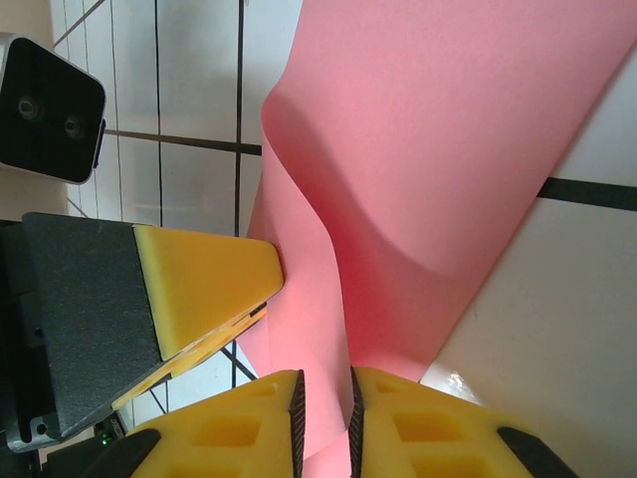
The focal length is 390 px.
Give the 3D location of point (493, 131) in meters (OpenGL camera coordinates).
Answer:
(0.037, 0.023, -0.082)

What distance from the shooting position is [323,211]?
126 mm

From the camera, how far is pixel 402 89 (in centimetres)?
9.8

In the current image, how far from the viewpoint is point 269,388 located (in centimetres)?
7.9

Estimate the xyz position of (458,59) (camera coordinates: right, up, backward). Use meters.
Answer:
(0.031, 0.040, -0.086)

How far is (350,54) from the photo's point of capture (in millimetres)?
110

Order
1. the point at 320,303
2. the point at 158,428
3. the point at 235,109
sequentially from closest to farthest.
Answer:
the point at 158,428 → the point at 320,303 → the point at 235,109

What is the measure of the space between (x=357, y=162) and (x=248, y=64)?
7.3 centimetres

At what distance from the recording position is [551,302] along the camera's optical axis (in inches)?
3.01

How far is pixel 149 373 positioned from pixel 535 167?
0.10 metres

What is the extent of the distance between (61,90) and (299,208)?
0.10m

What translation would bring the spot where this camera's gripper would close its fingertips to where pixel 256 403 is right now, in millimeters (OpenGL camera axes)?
(-13, 5, 21)

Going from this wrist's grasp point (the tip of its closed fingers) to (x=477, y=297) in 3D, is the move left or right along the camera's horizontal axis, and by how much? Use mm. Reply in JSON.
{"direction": "right", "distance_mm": 34}

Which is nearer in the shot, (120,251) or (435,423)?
(435,423)

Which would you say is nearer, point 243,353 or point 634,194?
point 634,194

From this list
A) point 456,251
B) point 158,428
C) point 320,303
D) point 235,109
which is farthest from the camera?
point 235,109

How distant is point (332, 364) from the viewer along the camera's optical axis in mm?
119

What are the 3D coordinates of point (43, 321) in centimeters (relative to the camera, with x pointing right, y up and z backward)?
(-7.1, -2.0, -10.1)

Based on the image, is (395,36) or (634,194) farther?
(395,36)

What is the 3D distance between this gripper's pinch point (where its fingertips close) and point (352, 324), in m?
0.03

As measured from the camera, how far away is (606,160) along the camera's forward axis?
2.64 inches

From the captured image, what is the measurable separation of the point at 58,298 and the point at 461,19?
0.12 meters

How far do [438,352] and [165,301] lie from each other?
2.71 inches

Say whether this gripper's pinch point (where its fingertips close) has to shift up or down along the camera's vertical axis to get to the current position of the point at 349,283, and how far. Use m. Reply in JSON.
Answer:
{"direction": "up", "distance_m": 0.022}

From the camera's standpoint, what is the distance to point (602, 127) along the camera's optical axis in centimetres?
6.7

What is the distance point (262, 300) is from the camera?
0.388 ft
